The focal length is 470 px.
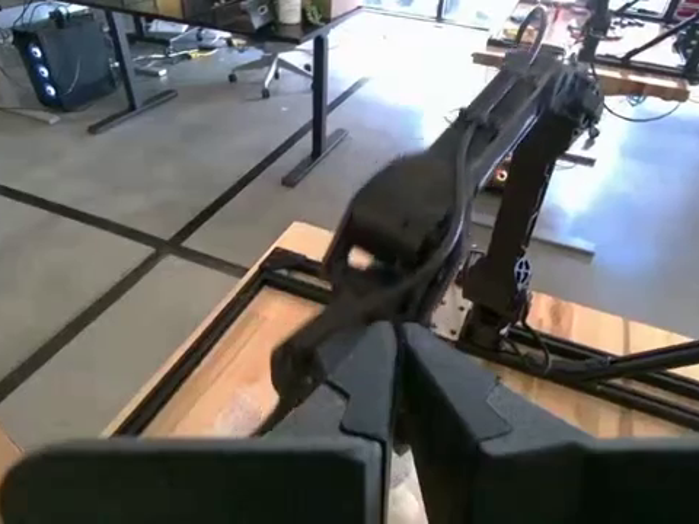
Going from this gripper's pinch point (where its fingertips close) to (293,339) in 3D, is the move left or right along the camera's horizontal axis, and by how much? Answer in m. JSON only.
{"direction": "left", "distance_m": 0.045}

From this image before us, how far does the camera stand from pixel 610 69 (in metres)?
1.70

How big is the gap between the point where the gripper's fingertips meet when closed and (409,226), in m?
0.18

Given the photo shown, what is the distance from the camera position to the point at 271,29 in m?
2.13

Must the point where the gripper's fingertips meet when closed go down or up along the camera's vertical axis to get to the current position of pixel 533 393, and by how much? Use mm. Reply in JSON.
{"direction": "down", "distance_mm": 164}

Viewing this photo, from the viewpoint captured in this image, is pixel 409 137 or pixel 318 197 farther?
pixel 409 137

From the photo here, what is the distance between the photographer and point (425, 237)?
0.923ft

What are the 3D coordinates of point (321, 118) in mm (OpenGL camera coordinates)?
(-157, 801, -2645)

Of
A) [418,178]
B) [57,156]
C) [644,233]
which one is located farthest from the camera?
[57,156]

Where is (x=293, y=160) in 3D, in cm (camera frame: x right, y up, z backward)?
(-32.4, 58.7, -275.3)

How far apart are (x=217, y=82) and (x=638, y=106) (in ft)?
10.35

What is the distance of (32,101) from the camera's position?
126.37 inches

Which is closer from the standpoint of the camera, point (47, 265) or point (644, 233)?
point (47, 265)

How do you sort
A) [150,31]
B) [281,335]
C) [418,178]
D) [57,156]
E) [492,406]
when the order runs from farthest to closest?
[150,31] > [57,156] > [281,335] > [418,178] > [492,406]

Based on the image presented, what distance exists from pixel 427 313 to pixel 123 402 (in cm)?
149.2

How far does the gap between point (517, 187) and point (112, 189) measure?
95.29 inches

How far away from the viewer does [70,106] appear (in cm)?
313.8

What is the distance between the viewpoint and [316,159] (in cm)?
271.9

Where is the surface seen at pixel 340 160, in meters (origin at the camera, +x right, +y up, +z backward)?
(-0.054, 0.592, -2.774)

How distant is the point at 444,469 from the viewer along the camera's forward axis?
71 millimetres

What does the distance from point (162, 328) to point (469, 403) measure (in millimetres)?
1853

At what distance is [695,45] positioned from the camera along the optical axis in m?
1.63

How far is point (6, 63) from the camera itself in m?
3.23

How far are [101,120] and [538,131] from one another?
124.70 inches

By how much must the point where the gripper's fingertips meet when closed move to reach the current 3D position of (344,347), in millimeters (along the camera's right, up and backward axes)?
(-15, -31, -172)

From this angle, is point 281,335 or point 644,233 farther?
point 644,233

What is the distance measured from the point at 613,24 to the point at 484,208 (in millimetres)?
983
